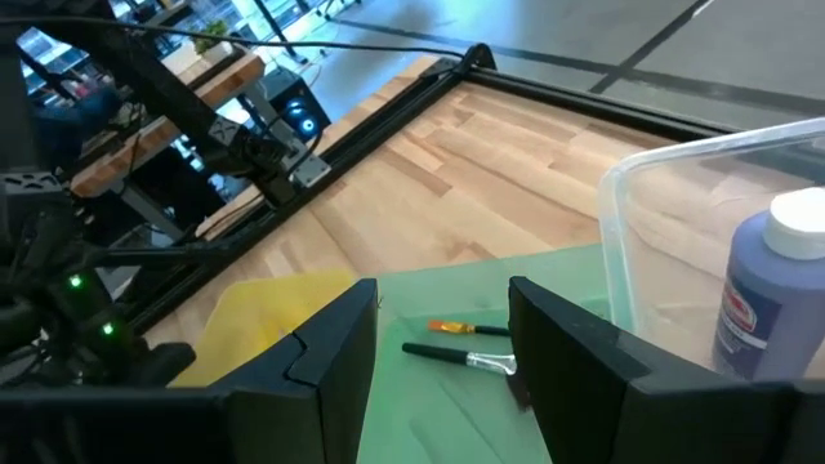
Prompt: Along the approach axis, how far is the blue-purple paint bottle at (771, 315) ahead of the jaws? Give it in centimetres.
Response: The blue-purple paint bottle at (771, 315): 8.8 centimetres.

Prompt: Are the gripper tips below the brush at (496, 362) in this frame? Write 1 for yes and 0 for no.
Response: 0.

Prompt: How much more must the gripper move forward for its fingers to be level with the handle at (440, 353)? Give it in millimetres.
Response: Something like 236 millimetres.

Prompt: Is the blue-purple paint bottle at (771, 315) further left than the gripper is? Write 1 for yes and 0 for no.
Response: 0

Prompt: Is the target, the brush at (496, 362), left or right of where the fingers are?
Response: Right, as far as I can tell.

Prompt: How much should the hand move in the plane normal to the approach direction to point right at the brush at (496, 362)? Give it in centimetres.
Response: In the gripper's frame, pointing the fingers straight at the brush at (496, 362) calls for a shift of 6.4 centimetres right and 18.4 centimetres down.

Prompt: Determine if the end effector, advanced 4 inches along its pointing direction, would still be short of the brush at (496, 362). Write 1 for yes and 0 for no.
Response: 1

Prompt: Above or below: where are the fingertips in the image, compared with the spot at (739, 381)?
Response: The fingertips appear above the spot at (739, 381) in the image.

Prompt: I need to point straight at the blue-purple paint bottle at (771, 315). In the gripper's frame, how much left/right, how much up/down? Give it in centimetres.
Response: The gripper should go 17.3 centimetres right and 6.0 centimetres down.

